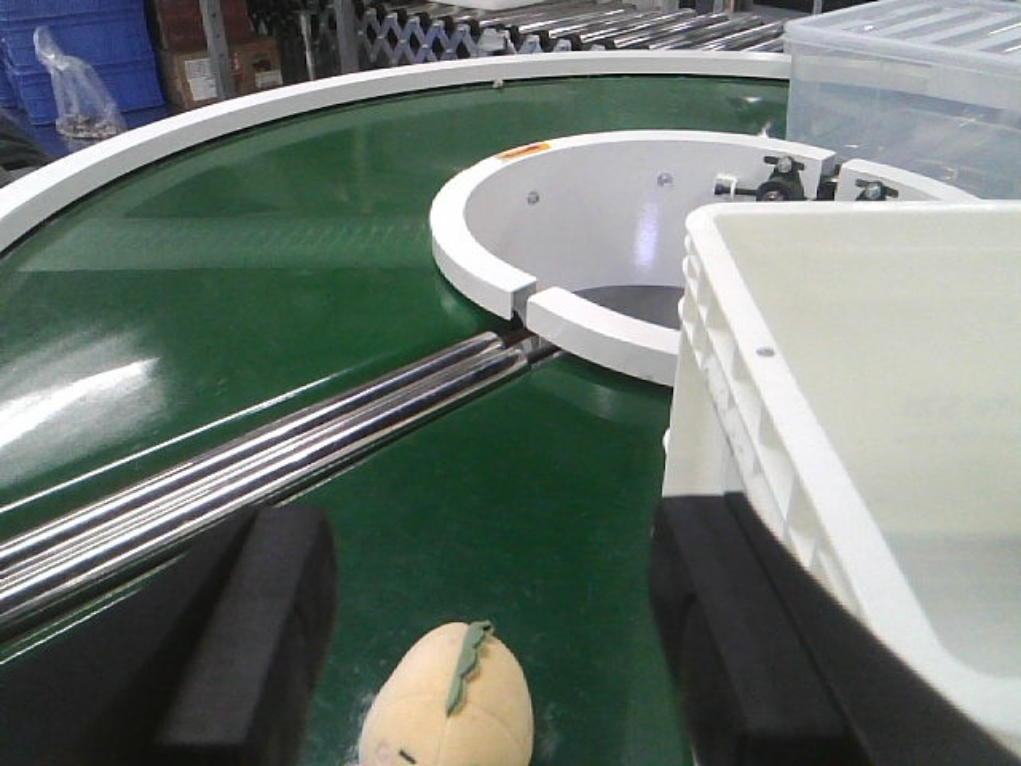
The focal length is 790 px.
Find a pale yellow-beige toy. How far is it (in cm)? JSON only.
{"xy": [452, 706], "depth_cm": 33.6}
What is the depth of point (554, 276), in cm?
115.4
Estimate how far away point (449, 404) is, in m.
0.648
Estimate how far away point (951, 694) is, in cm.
17.4
